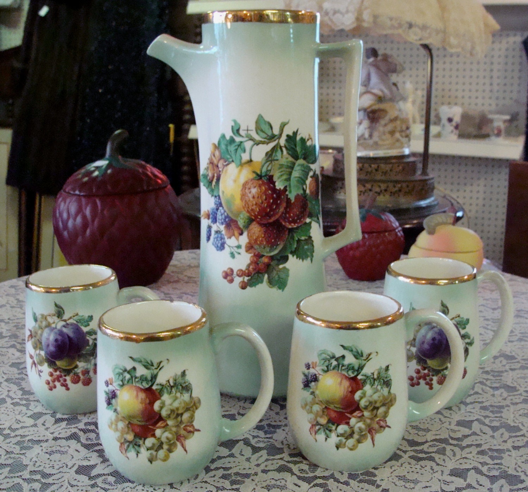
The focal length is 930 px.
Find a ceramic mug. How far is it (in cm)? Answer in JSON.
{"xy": [167, 389], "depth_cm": 61.3}
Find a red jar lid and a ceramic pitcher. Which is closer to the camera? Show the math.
Red jar lid: at (115, 174), depth ~ 95.8 cm
Ceramic pitcher: at (261, 174), depth ~ 70.4 cm
Depths: 70.4 < 95.8
Closer to the camera: ceramic pitcher
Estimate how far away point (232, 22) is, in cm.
68.9
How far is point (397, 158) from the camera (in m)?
1.29
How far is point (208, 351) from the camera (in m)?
0.64
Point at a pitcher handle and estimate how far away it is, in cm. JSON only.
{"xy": [348, 136], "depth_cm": 74.7}
